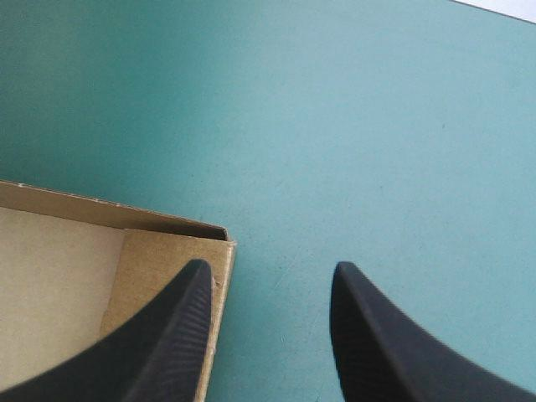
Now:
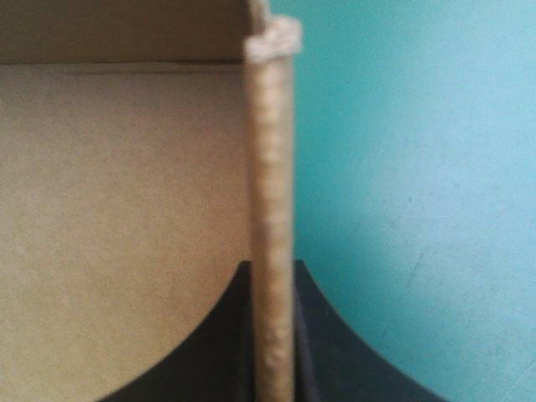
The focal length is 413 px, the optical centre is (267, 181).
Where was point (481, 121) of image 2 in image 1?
[237, 113]
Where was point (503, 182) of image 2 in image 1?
[253, 159]
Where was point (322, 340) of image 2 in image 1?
on the gripper
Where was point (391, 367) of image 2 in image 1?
on the gripper
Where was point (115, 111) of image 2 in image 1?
out of view
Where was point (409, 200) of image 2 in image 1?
[187, 176]
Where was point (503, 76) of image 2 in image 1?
[252, 79]
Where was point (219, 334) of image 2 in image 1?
on the gripper
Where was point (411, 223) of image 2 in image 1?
[189, 194]
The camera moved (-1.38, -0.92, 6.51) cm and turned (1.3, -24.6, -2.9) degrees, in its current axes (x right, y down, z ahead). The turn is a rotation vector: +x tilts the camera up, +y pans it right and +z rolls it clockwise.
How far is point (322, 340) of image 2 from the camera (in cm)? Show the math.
Same point in image 1: it moves with the camera, so can't triangulate
Estimated depth: about 7.8 cm
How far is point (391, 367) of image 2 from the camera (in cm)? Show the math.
Same point in image 1: it moves with the camera, so can't triangulate
Estimated depth: about 7.0 cm
